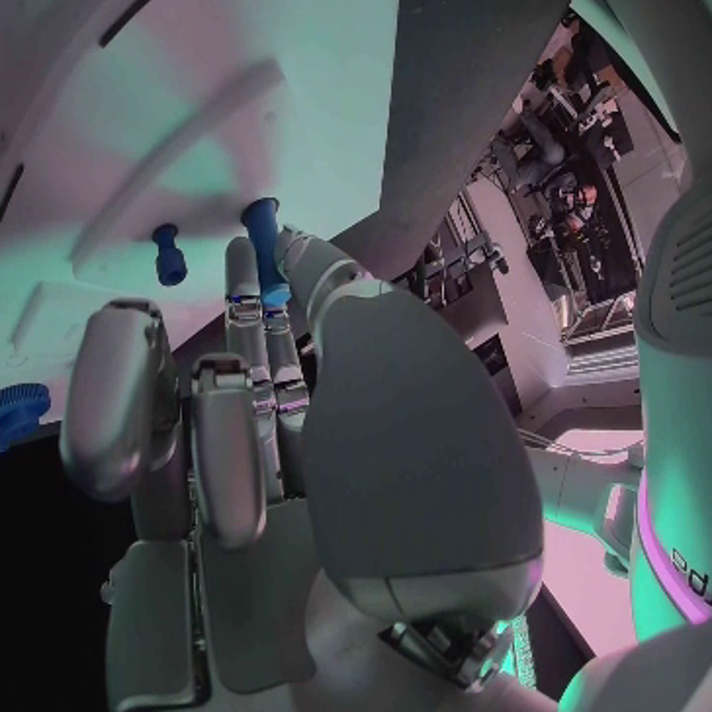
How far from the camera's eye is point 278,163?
0.345 feet

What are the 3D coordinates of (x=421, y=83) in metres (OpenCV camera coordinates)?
(0.038, -0.116, 0.109)

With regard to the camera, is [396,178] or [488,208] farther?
[488,208]

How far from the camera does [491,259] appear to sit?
53.28 inches

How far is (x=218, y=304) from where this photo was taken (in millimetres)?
203

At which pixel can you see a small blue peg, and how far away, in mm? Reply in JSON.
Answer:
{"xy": [263, 247], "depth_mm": 123}

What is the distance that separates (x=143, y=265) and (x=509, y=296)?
3.402 m

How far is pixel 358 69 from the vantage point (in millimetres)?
83

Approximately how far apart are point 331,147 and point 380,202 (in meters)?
0.109

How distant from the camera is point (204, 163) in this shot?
7.8 centimetres

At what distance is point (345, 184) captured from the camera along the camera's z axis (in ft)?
0.525

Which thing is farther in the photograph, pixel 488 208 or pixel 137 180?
pixel 488 208

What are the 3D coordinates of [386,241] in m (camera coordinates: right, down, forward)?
(0.042, -0.122, 0.338)

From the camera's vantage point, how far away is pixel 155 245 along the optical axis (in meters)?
0.095

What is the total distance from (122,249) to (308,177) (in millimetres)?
100

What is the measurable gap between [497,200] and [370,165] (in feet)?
11.070

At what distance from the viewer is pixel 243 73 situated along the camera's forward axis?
0.061 m

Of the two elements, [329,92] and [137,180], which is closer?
[137,180]
